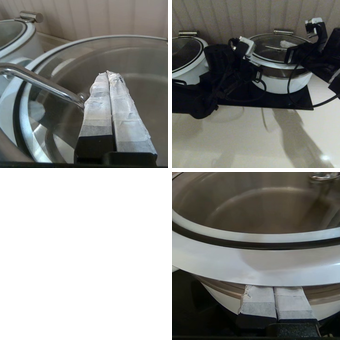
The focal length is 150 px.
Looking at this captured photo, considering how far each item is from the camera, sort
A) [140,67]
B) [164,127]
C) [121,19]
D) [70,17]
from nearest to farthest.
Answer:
[164,127]
[140,67]
[121,19]
[70,17]

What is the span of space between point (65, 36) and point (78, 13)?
0.12 meters

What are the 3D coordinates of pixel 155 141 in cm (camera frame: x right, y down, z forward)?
(11.2, 8.9, 22.4)

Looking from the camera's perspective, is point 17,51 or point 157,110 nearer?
point 157,110

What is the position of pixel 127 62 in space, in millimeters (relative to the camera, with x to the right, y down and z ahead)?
(86, -42, 290)

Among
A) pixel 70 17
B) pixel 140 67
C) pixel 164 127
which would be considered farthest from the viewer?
pixel 70 17

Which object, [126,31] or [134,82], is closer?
[134,82]

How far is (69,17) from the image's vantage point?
1.653ft

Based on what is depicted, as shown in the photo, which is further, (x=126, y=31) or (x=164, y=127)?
(x=126, y=31)

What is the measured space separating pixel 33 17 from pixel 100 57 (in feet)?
1.15

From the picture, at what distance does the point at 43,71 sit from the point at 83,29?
12.16 inches

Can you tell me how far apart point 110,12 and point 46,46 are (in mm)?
320

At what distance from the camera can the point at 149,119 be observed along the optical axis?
9.91 inches

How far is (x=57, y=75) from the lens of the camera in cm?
23.8

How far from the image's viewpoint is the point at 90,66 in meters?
0.27

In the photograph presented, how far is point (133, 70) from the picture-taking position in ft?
0.97

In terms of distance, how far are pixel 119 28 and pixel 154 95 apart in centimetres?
21.4

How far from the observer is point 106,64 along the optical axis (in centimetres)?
28.6

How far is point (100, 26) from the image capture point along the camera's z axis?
0.44m

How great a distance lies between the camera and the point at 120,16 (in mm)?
372

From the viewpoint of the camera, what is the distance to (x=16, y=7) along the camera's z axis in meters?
0.70

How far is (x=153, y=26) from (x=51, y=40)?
1.338 ft

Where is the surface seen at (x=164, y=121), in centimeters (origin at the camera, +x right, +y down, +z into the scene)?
(13.6, 6.3, 24.1)
